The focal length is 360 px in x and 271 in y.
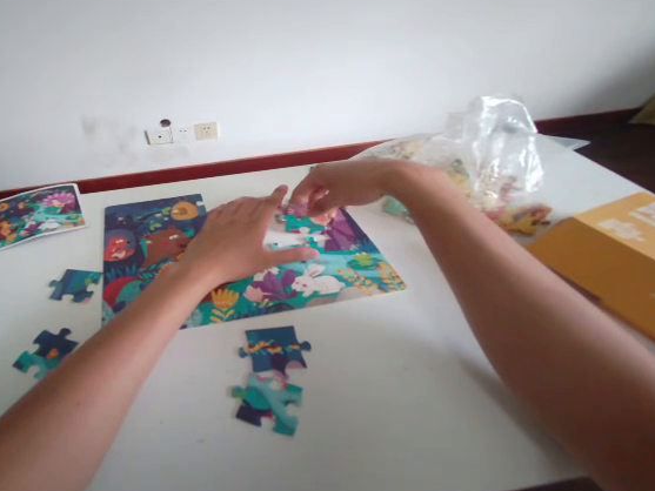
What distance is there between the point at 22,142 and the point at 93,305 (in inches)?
75.34

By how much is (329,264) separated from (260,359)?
5.74 inches

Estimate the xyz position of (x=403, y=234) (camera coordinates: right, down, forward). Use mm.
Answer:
(82, -20, 477)

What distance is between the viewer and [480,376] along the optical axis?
0.385m

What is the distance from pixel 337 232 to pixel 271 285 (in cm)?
12.1

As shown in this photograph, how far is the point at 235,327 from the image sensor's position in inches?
14.28

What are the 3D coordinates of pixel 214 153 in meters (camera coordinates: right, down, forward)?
(-0.421, -0.462, 1.298)

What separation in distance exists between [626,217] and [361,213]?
0.244 m

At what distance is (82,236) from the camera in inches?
15.57

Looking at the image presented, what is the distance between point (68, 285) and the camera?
35.4cm

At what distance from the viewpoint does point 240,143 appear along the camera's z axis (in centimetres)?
131.6

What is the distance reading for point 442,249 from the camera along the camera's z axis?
350 millimetres

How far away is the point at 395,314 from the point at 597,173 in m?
0.395

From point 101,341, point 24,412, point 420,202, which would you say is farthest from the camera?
point 420,202

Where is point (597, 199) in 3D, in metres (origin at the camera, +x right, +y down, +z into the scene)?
(0.319, -0.084, 0.565)

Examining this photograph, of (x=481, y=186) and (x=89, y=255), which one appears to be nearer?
(x=89, y=255)

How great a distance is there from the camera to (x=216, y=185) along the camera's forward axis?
0.488 m

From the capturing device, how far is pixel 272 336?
365 mm

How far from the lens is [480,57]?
4.529ft

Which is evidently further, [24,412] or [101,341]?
[101,341]

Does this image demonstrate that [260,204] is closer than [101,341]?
No

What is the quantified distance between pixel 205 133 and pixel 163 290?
1.109 m

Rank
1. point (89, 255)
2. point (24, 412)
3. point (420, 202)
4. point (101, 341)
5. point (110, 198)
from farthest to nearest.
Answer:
point (110, 198) > point (89, 255) > point (420, 202) > point (101, 341) > point (24, 412)
